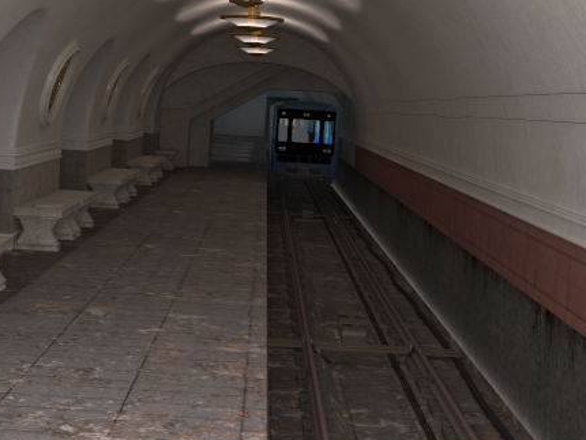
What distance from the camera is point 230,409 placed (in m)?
7.82

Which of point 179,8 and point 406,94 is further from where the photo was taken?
point 179,8

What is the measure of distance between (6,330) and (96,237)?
6656mm

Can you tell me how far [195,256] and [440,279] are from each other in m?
4.27

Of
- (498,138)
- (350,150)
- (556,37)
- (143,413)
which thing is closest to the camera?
(143,413)

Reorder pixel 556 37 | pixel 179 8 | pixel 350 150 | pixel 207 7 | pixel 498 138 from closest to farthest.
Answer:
1. pixel 556 37
2. pixel 498 138
3. pixel 179 8
4. pixel 207 7
5. pixel 350 150

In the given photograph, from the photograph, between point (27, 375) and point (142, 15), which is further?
point (142, 15)

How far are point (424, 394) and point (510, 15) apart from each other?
14.9ft

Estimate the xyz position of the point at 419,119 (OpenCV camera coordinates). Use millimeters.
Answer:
(2040, -1636, 19592)

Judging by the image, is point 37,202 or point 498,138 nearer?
point 498,138

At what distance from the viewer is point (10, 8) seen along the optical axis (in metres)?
11.6

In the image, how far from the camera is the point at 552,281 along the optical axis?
10.7 metres

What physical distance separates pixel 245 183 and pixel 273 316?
12.4 meters

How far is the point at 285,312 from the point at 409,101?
4.49 metres

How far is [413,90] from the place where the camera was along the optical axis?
63.2ft

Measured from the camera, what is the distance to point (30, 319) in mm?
10352

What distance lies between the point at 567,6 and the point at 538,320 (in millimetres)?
3916

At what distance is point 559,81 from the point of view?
32.0 ft

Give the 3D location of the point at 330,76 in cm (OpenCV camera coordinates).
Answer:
(103, -392, 3300)

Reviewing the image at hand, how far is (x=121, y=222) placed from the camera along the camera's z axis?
1856cm

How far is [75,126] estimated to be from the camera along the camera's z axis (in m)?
20.5

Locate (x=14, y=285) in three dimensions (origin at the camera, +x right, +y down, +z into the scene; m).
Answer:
(-2.78, 0.65, 12.06)

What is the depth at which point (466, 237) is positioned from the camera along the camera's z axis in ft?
49.6
